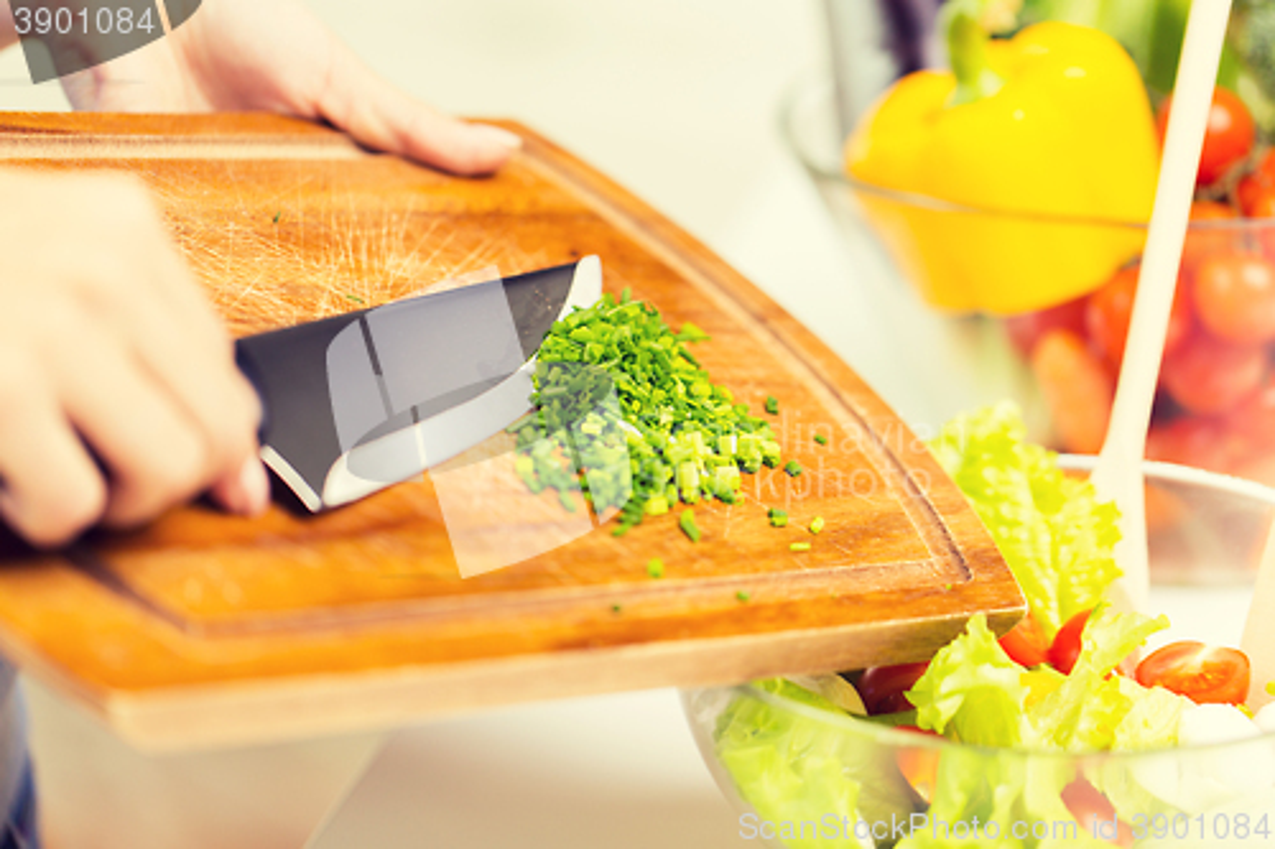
Input: From the camera's viewpoint, is point column 1266, row 439 closer in than the chef knife?
A. No B. Yes
Output: A. No
Input: Is it the case that point column 926, row 31 is closer to the camera than point column 1028, row 559?
A. No B. Yes
Output: A. No
Input: For this image, determine the depth of point column 651, row 521.
A. 58 cm B. 235 cm C. 117 cm
Output: A. 58 cm
Input: what's the real distance the chef knife located at column 404, row 381 to point column 926, row 31
A. 70 cm B. 26 cm C. 43 cm
Output: C. 43 cm
